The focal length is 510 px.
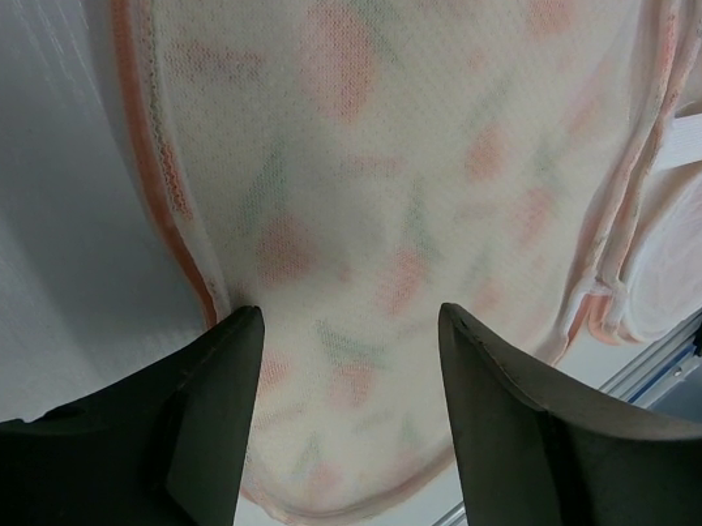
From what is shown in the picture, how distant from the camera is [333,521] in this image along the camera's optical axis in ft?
0.802

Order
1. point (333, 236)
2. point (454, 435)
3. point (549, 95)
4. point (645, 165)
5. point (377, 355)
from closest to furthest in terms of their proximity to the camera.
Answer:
1. point (454, 435)
2. point (333, 236)
3. point (549, 95)
4. point (377, 355)
5. point (645, 165)

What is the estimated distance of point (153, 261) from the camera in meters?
0.121

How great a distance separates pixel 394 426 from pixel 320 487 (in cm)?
4.2

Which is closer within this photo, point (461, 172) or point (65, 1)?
point (65, 1)

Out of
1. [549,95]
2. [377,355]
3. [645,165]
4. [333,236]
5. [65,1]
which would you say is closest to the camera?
[65,1]

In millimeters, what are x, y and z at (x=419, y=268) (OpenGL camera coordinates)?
(24, -2, -181)

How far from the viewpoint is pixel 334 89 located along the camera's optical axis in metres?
0.125

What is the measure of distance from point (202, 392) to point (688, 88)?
0.222 metres

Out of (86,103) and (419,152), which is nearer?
(86,103)

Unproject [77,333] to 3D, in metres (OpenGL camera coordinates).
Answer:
(-0.065, -0.017, -0.119)

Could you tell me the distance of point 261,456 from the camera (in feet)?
0.611

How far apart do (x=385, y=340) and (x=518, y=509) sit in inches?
4.47

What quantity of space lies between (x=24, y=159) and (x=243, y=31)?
0.050 meters

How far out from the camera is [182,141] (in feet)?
0.360

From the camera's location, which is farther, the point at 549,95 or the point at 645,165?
the point at 645,165

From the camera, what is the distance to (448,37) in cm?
13.6

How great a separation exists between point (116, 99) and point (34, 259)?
0.124 feet

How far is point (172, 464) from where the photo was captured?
79 mm

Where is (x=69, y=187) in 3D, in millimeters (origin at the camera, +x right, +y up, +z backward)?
(-57, 15, -101)

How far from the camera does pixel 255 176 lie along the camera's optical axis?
0.409 ft

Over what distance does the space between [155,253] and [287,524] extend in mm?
154

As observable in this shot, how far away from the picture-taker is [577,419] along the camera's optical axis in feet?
0.228
